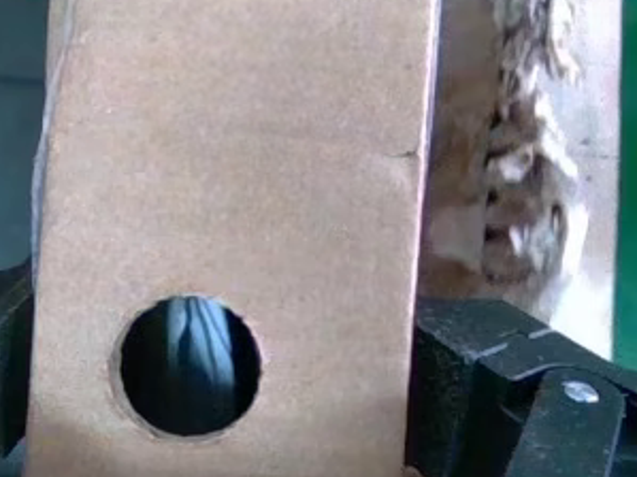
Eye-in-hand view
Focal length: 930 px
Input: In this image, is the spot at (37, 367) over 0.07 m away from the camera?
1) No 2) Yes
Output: 2
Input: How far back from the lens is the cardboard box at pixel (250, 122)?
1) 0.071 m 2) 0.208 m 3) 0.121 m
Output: 3
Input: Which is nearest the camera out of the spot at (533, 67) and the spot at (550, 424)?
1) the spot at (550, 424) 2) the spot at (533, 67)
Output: 1
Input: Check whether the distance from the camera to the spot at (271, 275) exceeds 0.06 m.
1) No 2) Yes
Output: 2
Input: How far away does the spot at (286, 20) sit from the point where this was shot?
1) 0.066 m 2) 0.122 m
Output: 2
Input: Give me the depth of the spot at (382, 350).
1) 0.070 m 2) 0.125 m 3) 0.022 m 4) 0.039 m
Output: 2
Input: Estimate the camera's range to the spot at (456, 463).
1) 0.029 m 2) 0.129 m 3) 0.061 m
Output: 2
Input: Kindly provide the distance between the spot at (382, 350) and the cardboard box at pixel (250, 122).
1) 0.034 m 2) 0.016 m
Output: 1
